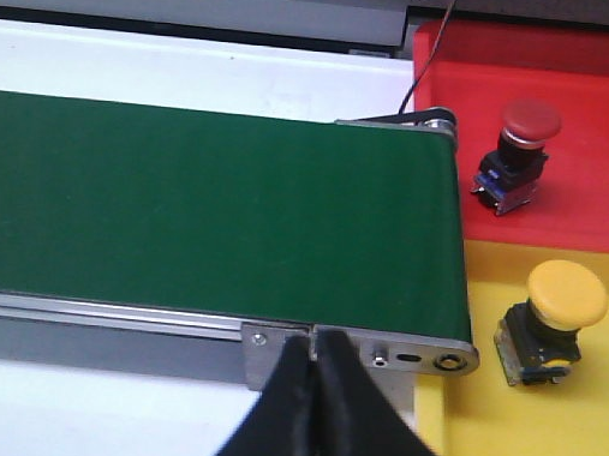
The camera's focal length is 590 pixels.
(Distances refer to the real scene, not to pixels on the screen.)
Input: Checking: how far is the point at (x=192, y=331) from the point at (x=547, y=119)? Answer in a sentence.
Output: I'd say 0.249 meters.
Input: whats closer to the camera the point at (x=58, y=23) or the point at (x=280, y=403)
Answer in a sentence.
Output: The point at (x=280, y=403) is nearer the lens.
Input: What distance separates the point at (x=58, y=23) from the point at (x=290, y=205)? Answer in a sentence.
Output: I'd say 0.376 meters.
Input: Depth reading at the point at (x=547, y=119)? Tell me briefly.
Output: Somewhere near 0.364 meters.
